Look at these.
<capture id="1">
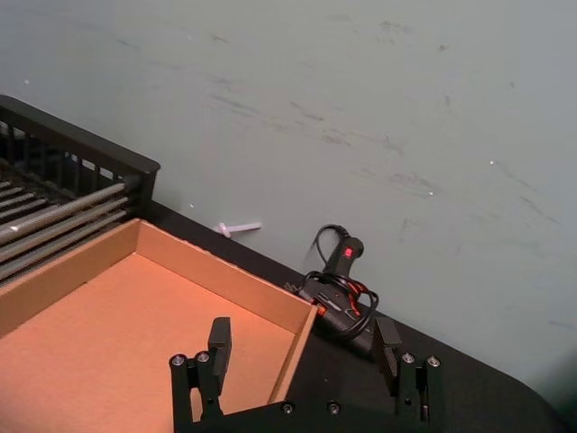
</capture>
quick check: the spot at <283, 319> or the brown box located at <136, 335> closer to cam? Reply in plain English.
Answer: The brown box located at <136, 335>.
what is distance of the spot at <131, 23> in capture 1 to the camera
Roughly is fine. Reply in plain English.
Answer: I'd estimate 42 cm.
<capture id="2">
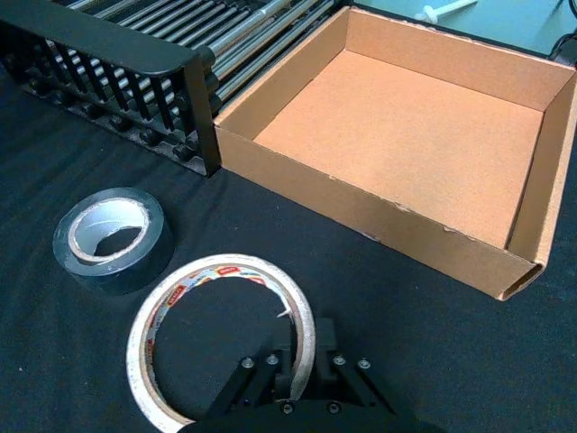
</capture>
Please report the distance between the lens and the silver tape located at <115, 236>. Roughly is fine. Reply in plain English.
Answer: 22 cm, roughly.
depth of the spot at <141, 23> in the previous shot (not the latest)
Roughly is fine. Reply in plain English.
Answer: The camera is 41 cm from the spot at <141, 23> in the previous shot (not the latest).
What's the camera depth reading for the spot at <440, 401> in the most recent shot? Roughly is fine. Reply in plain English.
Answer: Roughly 17 cm from the viewpoint.
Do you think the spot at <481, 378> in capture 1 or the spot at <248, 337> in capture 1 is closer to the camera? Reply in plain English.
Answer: Closer: the spot at <248, 337> in capture 1
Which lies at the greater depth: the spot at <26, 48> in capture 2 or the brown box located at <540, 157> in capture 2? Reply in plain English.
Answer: The spot at <26, 48> in capture 2, I'd say.
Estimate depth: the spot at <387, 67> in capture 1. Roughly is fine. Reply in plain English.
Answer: Depth: 35 cm.
